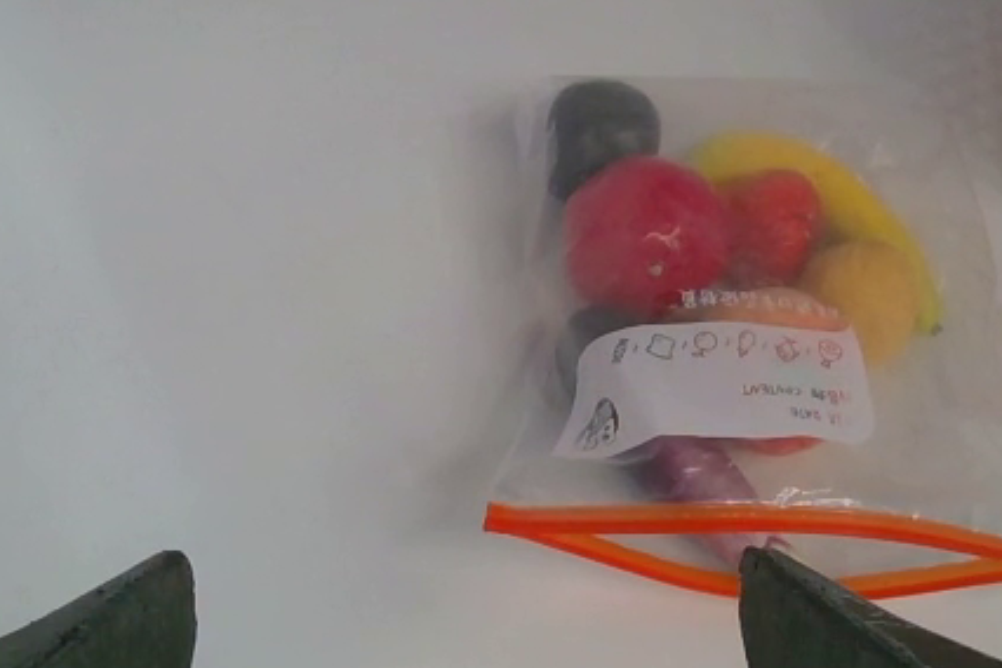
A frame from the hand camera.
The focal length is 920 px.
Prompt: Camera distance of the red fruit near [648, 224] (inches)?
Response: Roughly 15.7 inches from the viewpoint.

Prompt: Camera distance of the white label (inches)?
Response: Roughly 13.9 inches from the viewpoint.

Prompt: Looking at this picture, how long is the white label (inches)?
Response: About 4.5 inches.

